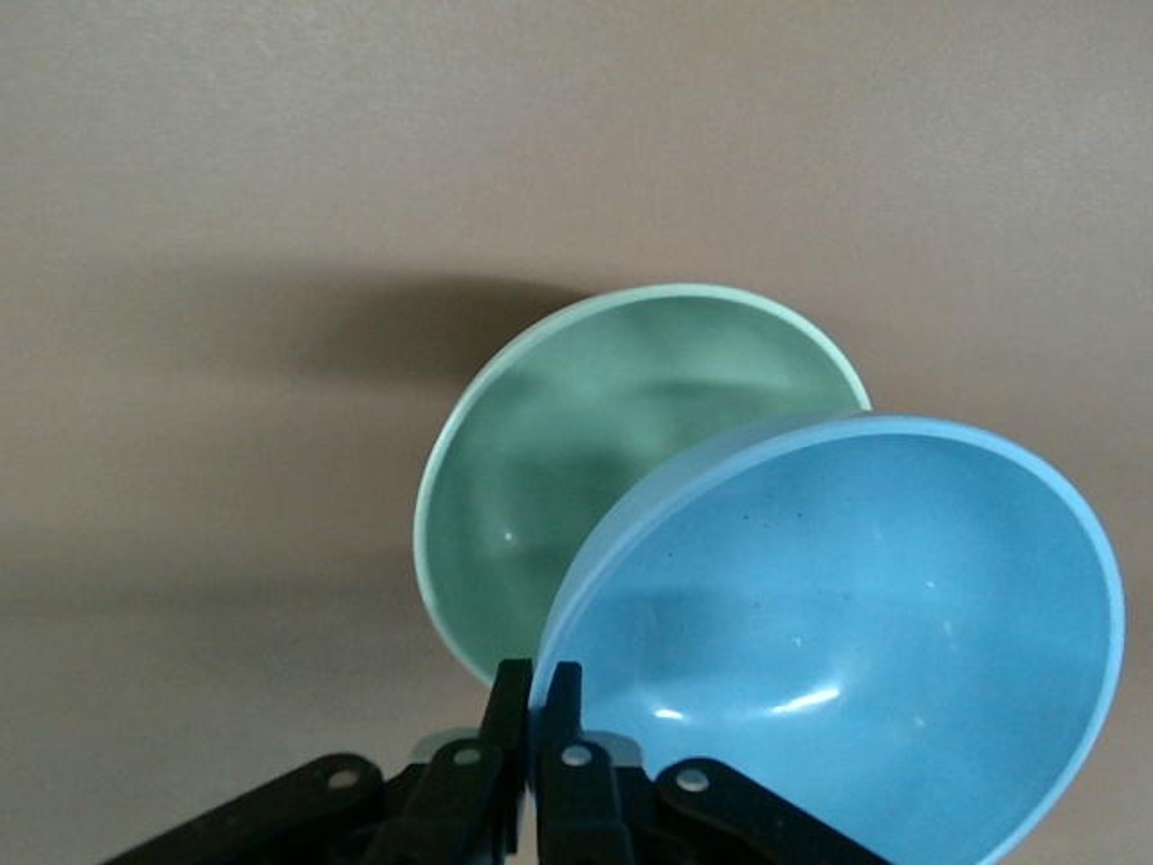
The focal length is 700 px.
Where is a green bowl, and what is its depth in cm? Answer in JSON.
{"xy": [631, 377], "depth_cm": 21.6}
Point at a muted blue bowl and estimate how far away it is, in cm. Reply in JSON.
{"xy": [862, 611], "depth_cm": 17.4}
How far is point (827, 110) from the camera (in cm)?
21.4
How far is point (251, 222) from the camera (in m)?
0.189
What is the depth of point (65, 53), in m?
0.166
